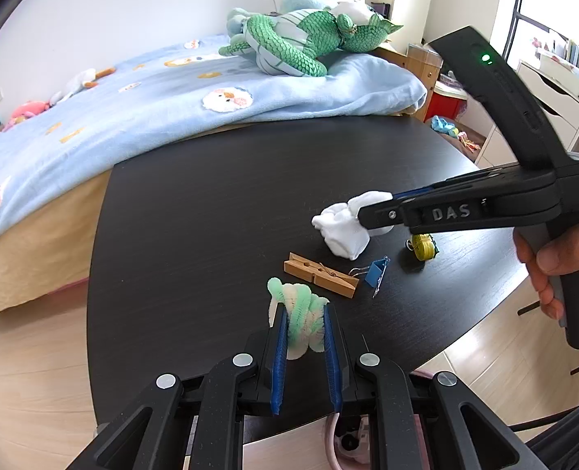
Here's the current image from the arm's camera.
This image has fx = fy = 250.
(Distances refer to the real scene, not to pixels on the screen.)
distance the spot at pixel <274, 431> and the spot at pixel <229, 245>
Tell me briefly.

Somewhere around 15.9 cm.

Depth check: which is nearer the camera, the spot at pixel <240, 90> or the spot at pixel <427, 286>? Tell me briefly.

The closer one is the spot at pixel <427, 286>.

I want to know how far the spot at pixel <229, 245> is from the camera. Tell me briefly.

It's 22.5 cm away.

distance camera the spot at pixel <274, 431>
Tell me briefly.

Depth: 12.6 cm.

